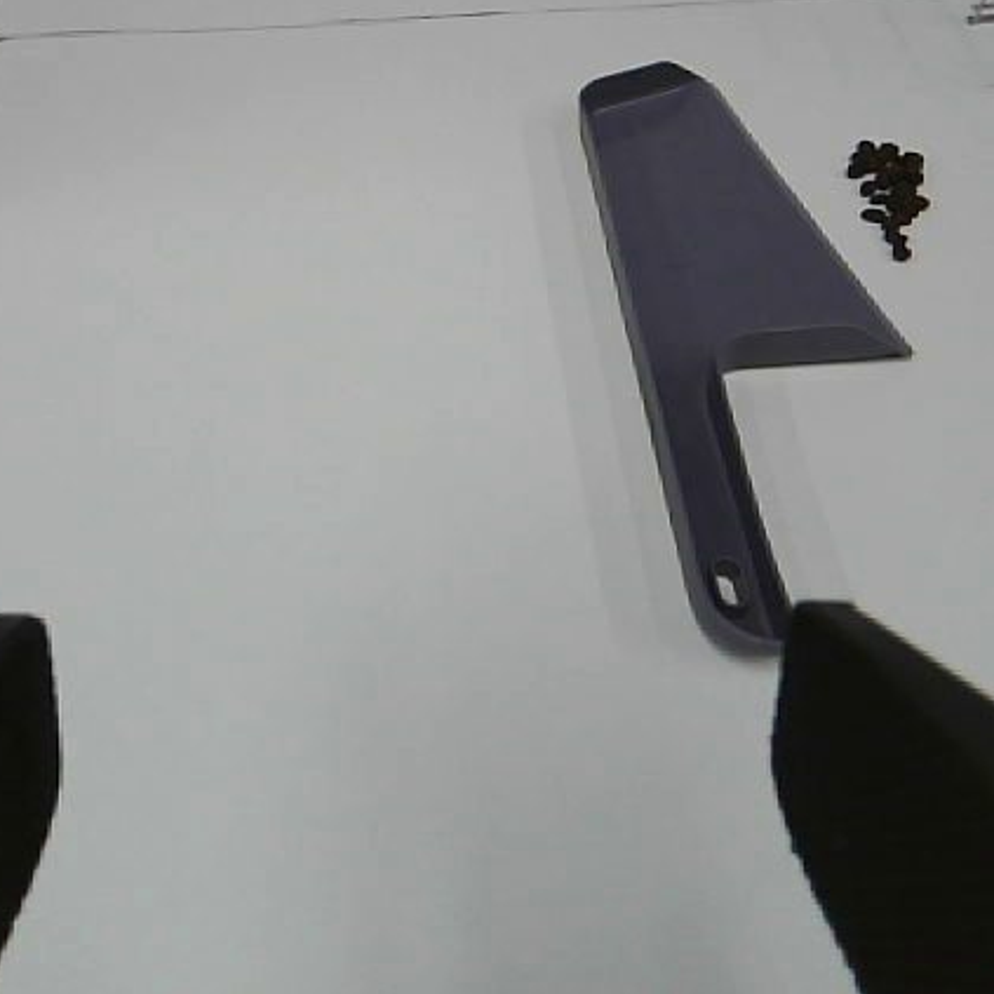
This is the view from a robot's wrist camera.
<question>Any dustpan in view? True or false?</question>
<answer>true</answer>
